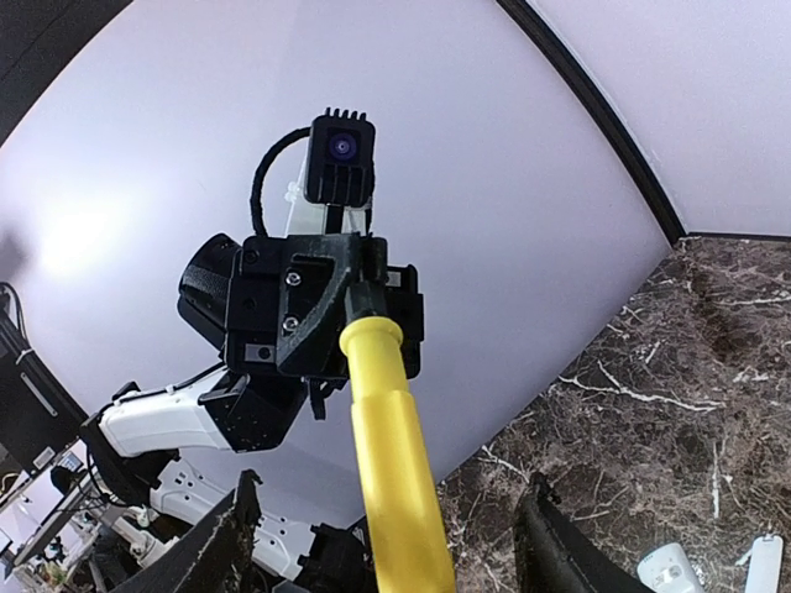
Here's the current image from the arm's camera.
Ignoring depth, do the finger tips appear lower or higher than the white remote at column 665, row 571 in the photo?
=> In the photo, the finger tips appear higher than the white remote at column 665, row 571.
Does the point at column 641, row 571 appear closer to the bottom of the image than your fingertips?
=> Yes.
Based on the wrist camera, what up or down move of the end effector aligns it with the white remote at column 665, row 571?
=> Target offset 0.224 metres down.
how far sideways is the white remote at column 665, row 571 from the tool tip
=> Probably 0.233 metres right.
